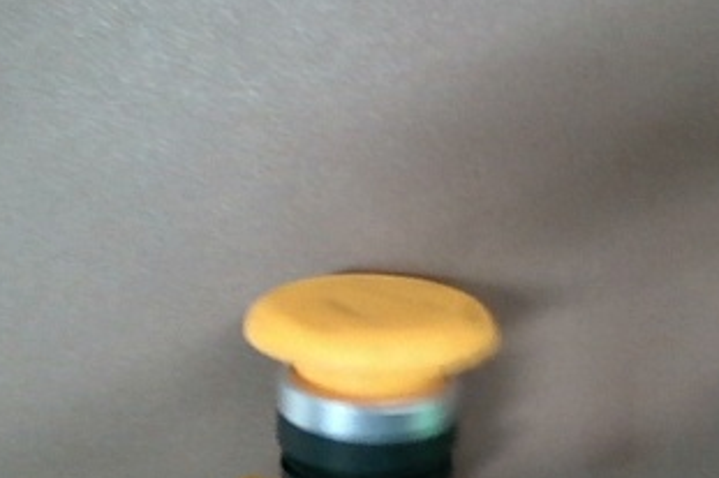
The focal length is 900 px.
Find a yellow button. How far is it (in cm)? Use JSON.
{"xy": [371, 338], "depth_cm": 14.1}
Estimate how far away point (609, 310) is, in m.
0.160
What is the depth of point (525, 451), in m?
0.169
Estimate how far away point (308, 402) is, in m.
0.143
